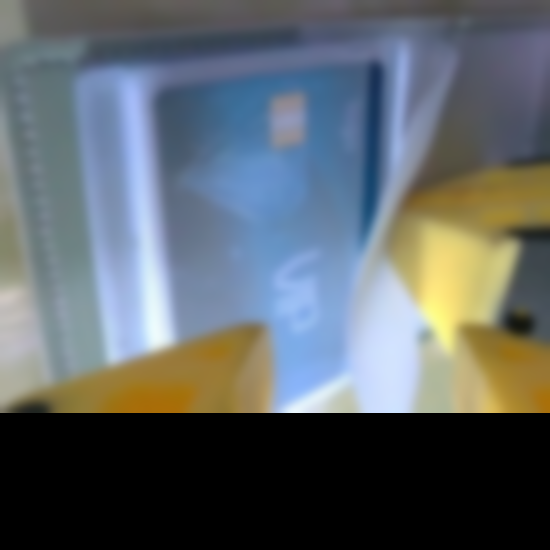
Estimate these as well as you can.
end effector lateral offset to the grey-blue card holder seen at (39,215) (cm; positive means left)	5.6
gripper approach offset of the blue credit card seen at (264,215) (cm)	2.8
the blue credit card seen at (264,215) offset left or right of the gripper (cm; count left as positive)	2.1
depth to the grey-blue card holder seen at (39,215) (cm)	9.5
